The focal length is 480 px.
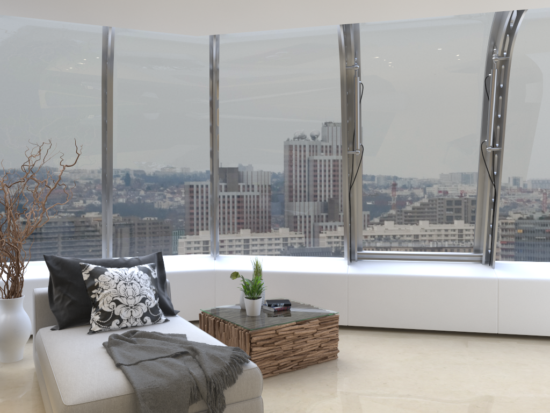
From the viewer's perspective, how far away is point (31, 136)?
5013mm

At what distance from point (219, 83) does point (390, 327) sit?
10.9 feet

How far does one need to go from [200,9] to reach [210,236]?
3.05 meters

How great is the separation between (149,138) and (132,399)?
344cm

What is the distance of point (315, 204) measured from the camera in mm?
5648

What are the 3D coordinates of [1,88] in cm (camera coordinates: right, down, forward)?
(-275, -119, 479)

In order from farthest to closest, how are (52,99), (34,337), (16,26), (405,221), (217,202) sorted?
1. (217,202)
2. (405,221)
3. (52,99)
4. (16,26)
5. (34,337)

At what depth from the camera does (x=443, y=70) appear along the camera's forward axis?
16.2 feet

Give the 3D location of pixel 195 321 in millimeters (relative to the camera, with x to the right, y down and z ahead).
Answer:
(-941, 1369, 5659)

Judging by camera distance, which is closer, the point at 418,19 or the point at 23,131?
the point at 418,19

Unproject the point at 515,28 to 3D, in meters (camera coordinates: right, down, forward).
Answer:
(2.15, -1.58, 4.25)

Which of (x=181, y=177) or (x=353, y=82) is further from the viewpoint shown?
(x=181, y=177)

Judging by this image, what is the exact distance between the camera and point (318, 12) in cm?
370

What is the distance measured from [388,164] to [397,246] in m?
0.99

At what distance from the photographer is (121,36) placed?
482cm

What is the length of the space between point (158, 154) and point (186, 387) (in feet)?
11.1

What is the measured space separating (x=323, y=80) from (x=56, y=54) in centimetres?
277

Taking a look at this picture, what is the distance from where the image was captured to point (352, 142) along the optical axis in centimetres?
531

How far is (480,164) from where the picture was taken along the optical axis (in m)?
5.10

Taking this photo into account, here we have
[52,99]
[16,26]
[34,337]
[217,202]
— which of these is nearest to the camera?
[34,337]

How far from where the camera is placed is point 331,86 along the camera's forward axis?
205 inches

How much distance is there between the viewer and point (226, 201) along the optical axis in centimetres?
588

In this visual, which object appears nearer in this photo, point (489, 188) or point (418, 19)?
point (418, 19)
